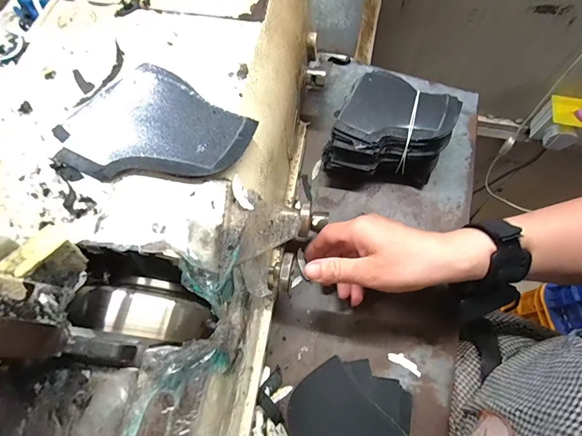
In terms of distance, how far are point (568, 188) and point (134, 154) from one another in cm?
96.6

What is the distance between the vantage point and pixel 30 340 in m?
0.140

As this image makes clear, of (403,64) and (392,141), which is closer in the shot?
(392,141)

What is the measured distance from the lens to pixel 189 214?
0.244 metres

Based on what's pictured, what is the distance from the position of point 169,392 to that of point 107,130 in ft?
0.616

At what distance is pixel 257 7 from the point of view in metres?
0.324

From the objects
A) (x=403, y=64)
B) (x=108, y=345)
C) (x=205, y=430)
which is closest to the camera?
(x=108, y=345)

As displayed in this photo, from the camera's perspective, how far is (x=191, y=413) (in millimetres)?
214

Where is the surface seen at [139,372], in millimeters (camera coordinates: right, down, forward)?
(-84, 88, 208)

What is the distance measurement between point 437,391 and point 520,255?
0.153 m

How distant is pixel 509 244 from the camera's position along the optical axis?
0.251 m

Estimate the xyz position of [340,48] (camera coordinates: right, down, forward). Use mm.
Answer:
(69, -232, 472)

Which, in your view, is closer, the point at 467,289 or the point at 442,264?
the point at 442,264

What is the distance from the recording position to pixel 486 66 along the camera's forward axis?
0.605 meters

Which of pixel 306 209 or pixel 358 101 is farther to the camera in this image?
pixel 358 101

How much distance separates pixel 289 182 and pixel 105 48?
19.8cm

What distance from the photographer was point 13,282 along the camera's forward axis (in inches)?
6.38

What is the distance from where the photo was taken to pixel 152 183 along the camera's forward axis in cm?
25.4

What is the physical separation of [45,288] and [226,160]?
12.6 cm

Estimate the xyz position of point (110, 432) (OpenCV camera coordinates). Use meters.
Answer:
(-0.095, 0.114, 0.197)

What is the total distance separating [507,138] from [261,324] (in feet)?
2.321

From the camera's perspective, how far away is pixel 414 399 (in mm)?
315

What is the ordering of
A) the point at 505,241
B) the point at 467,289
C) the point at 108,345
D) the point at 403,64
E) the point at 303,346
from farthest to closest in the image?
the point at 403,64, the point at 303,346, the point at 467,289, the point at 505,241, the point at 108,345
